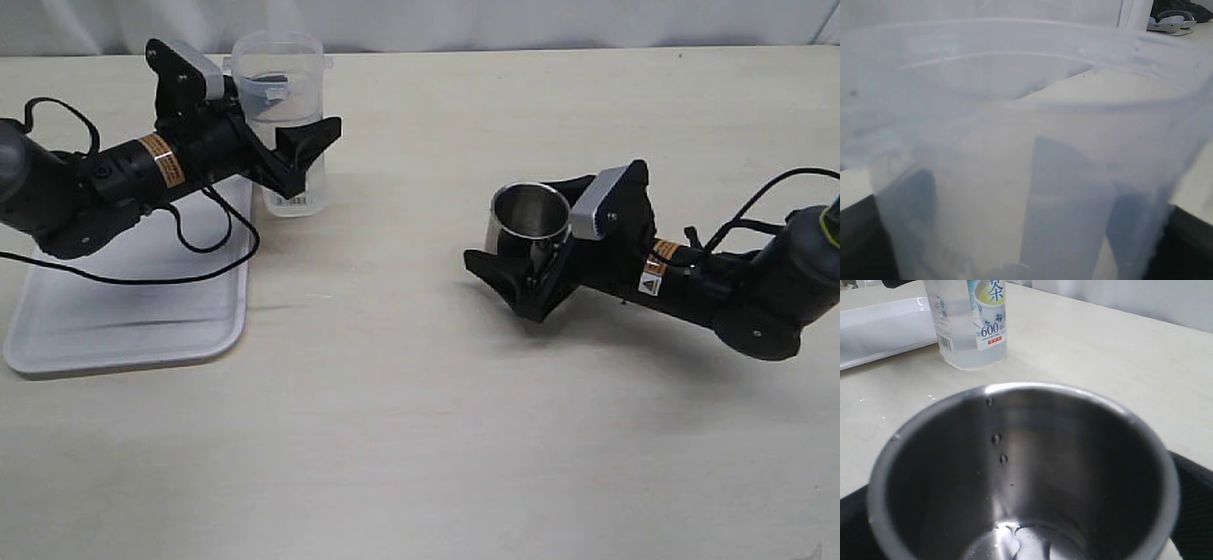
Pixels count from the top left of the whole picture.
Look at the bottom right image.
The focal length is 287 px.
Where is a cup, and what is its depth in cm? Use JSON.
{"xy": [945, 454], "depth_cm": 9.6}
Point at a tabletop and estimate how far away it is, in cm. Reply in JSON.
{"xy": [928, 397], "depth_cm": 24.6}
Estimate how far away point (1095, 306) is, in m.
0.481
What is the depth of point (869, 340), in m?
0.355
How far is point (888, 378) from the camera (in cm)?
27.3
